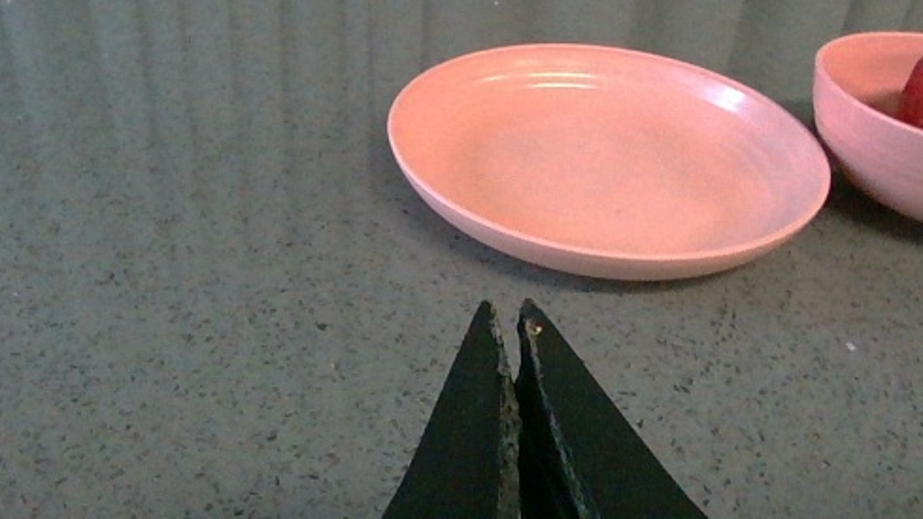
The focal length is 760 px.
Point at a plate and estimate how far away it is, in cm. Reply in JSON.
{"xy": [606, 153], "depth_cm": 36.6}
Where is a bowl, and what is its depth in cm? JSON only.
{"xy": [906, 161], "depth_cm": 29.0}
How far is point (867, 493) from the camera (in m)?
0.21
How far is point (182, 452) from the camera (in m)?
0.21
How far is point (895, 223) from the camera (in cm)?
32.5
